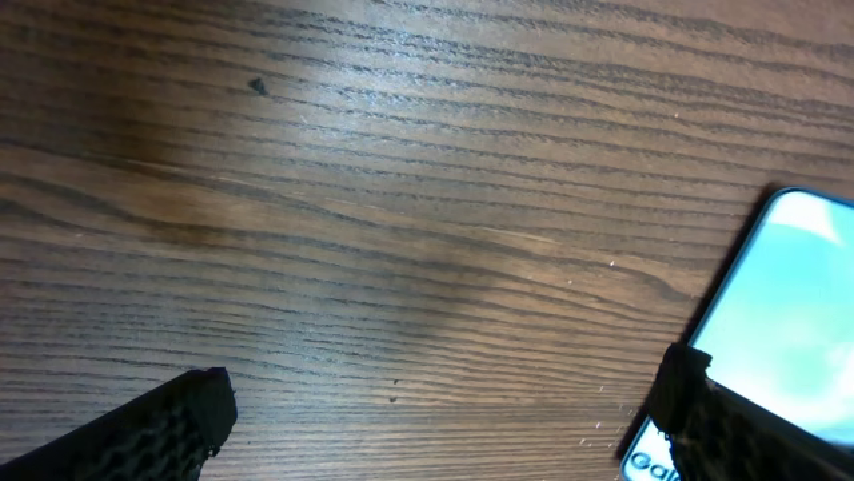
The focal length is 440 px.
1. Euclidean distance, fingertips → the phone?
20.5 centimetres
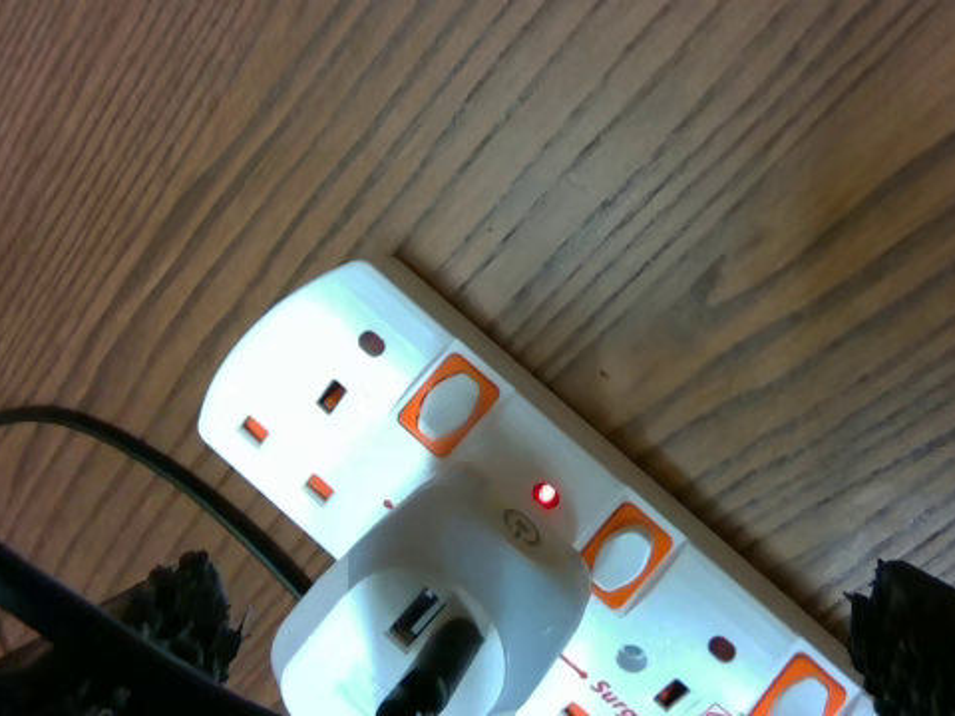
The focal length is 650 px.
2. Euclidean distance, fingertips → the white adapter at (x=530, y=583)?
3.9 centimetres
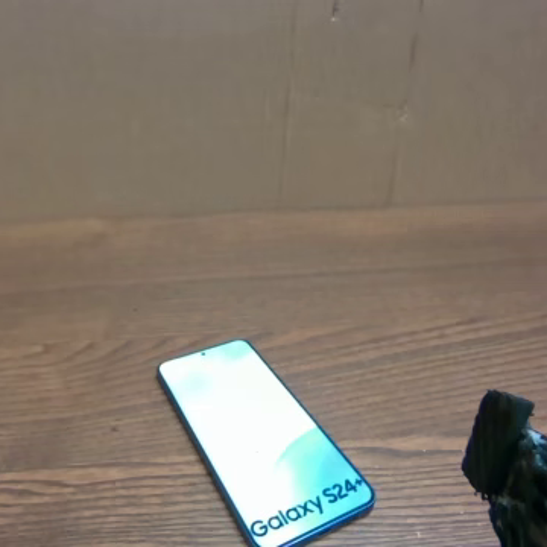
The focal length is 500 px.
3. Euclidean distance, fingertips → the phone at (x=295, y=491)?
19.7 centimetres
